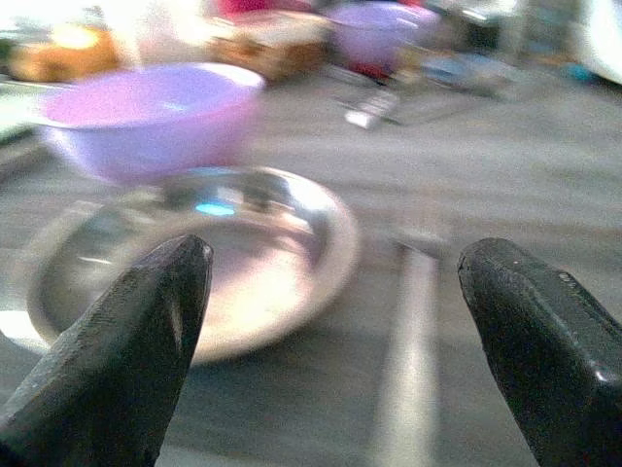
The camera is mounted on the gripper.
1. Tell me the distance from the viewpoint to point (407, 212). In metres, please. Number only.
0.211
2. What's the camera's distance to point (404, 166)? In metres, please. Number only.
0.264
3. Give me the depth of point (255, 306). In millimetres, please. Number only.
159
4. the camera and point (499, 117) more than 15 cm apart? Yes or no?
yes
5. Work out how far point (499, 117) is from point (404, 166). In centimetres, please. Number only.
13.4
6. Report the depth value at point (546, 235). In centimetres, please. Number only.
19.1
